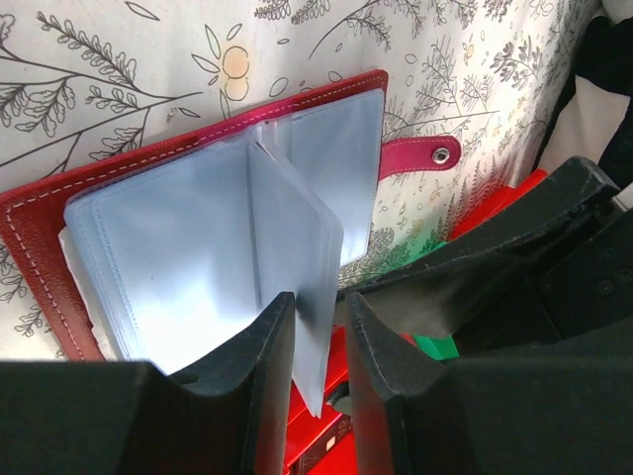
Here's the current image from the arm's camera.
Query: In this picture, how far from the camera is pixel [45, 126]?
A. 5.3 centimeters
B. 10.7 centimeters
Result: B
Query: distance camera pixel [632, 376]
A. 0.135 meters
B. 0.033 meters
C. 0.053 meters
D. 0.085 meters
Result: B
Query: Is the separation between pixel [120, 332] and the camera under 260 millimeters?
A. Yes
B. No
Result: A
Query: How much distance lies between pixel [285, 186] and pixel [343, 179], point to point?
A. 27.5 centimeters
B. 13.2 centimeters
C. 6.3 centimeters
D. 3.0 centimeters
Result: C
